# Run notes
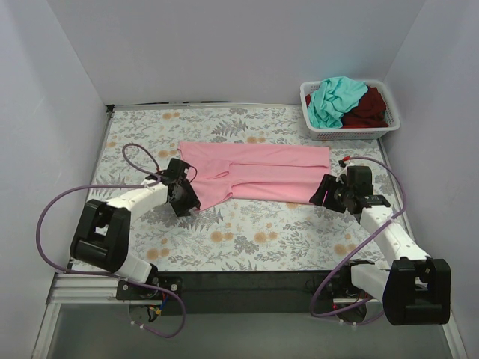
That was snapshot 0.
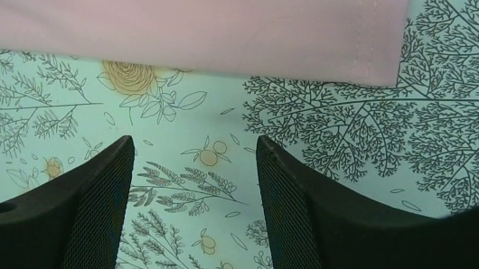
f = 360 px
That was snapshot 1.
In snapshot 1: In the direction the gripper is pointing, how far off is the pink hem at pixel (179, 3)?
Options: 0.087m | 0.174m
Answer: 0.087m
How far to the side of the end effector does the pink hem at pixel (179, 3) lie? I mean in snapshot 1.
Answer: 0.009m left.
